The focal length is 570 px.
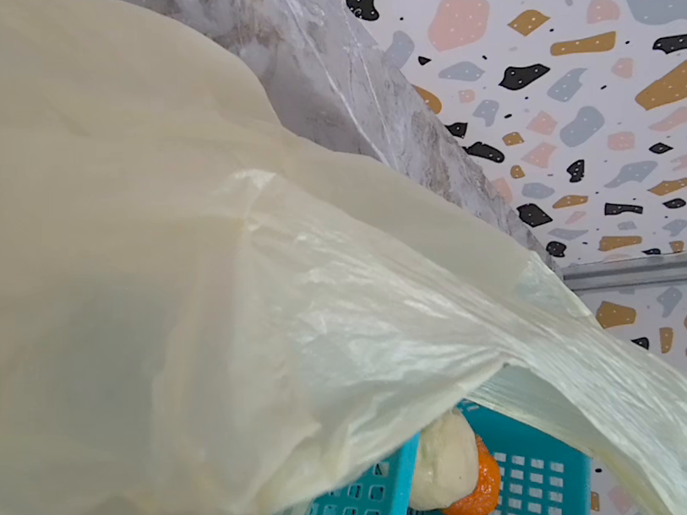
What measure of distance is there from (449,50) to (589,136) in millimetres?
194

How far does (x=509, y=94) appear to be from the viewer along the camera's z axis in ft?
1.967

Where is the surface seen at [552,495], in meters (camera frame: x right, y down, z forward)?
(0.154, 0.170, 0.477)

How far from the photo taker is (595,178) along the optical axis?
28.00 inches

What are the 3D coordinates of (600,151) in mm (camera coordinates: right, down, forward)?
(271, -109, 670)

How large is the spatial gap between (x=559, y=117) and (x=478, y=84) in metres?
0.097

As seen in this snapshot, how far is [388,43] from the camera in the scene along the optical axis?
1.805ft

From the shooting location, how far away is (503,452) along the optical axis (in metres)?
0.503

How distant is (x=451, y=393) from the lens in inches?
6.11

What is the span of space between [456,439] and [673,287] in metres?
0.584

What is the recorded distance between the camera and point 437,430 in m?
0.396

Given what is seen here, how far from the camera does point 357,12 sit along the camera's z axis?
20.43 inches

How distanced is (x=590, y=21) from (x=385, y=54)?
0.556ft

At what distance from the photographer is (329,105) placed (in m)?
0.442

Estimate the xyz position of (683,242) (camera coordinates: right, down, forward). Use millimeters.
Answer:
(426, -20, 815)

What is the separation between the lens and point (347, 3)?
51.1cm

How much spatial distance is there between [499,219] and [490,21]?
24.6cm
